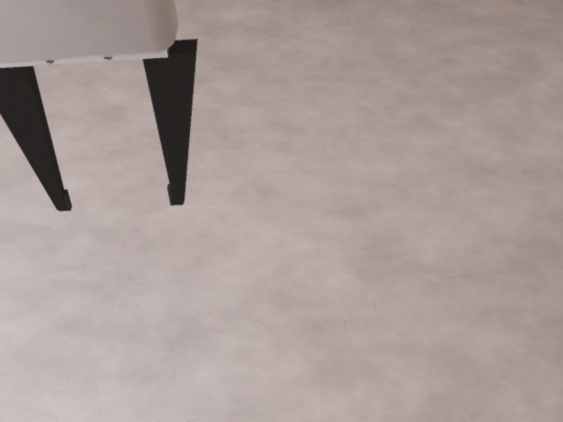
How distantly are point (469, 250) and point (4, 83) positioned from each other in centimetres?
54.5

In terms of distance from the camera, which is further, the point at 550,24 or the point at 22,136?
the point at 550,24

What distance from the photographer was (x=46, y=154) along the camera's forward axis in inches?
31.76

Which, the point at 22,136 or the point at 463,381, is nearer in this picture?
the point at 22,136

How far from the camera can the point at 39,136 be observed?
79.7 cm

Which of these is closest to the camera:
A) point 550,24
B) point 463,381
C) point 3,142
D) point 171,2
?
point 171,2

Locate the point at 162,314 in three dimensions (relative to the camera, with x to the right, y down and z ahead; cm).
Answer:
(-9.9, 8.6, 108.4)

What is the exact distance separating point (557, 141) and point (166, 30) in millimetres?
741

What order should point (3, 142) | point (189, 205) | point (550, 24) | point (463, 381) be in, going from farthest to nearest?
point (550, 24)
point (3, 142)
point (189, 205)
point (463, 381)

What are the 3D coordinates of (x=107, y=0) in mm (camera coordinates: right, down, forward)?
(-96, -116, 716)

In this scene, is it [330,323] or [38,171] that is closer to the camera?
[38,171]

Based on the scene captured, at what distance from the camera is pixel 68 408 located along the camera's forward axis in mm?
974

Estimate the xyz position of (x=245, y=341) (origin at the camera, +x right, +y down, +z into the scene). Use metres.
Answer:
(-0.029, 0.106, 1.054)

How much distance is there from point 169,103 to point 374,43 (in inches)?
33.64

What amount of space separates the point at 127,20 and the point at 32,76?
85mm

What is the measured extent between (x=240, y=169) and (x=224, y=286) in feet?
0.700

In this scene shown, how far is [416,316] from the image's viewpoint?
1.091 meters

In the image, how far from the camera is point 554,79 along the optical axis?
4.989 ft

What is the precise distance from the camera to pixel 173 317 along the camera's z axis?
108.0 cm

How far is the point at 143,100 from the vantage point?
1.439 meters

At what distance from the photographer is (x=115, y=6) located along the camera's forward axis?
718 millimetres

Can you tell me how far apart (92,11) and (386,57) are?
34.48 inches

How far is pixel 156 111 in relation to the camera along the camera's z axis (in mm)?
780
